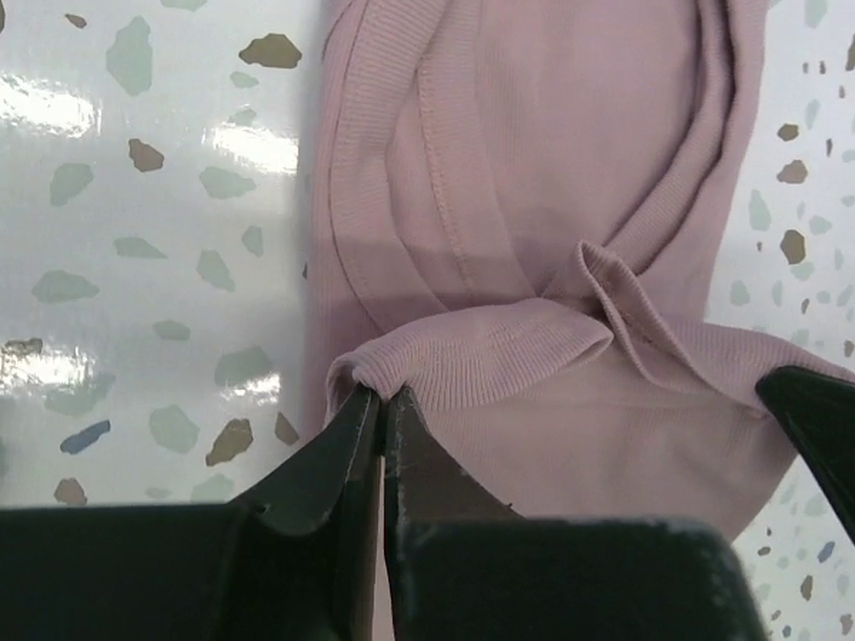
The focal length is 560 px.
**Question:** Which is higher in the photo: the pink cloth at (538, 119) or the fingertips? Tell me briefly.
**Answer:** The pink cloth at (538, 119) is higher in the photo.

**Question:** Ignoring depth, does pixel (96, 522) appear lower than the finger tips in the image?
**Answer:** Yes.

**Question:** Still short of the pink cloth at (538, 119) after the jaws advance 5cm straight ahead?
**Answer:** Yes

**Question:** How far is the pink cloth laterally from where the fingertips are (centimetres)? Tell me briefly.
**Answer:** About 5.6cm to the right, I think.

